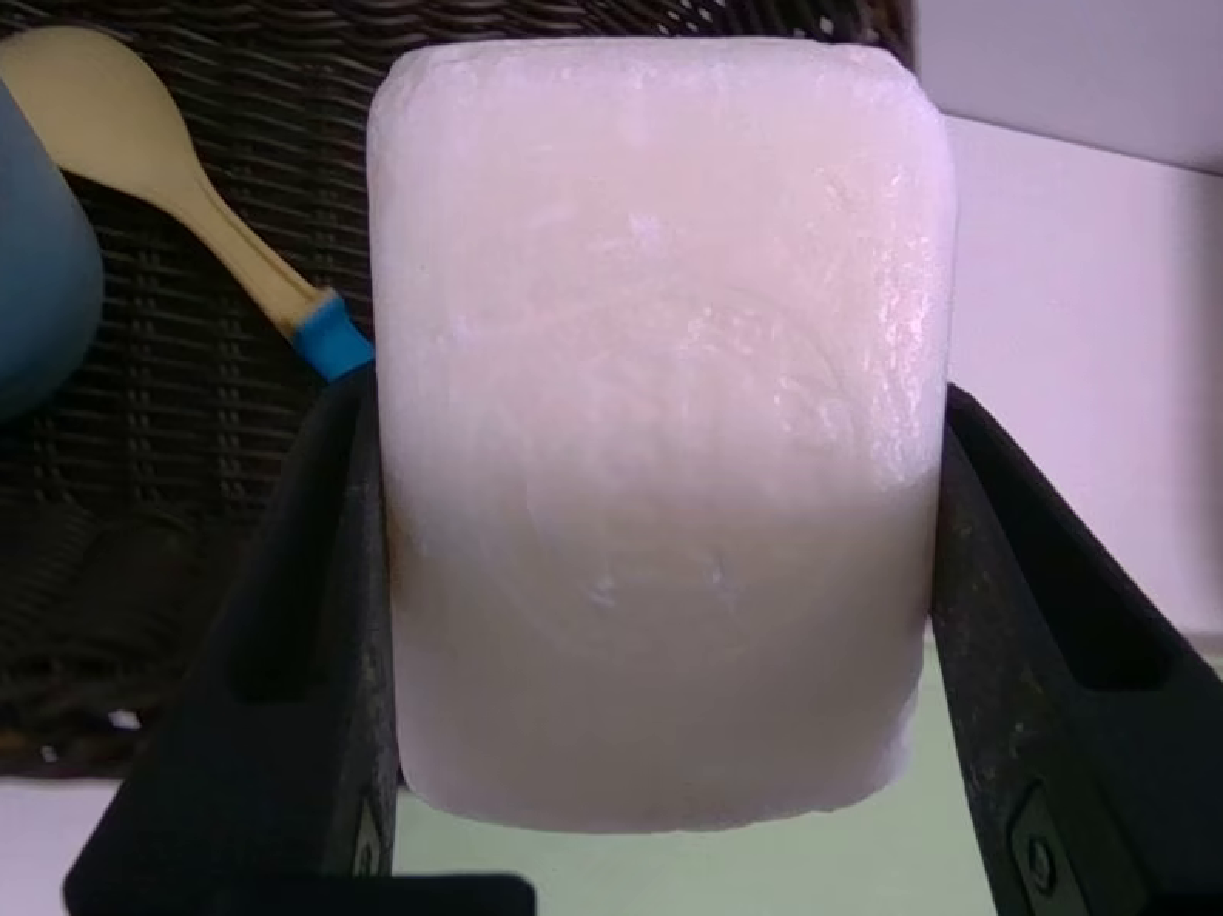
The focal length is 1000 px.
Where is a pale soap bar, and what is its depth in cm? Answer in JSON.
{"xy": [662, 204], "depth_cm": 10.3}
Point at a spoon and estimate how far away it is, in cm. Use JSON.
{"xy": [93, 101], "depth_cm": 24.2}
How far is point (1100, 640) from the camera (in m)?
0.09
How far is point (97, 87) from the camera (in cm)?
24.3
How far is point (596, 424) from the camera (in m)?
0.11
